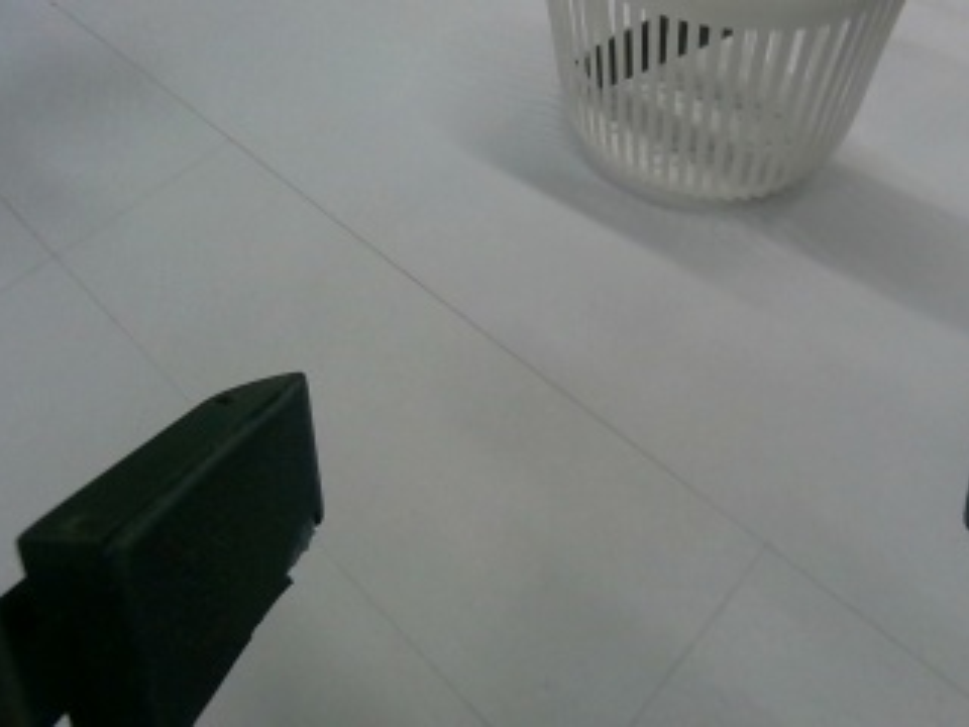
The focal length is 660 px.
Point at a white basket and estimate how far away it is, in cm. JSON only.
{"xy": [713, 83], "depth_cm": 21.9}
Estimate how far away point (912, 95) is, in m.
0.300
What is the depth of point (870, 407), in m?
0.223
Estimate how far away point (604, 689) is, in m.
0.185
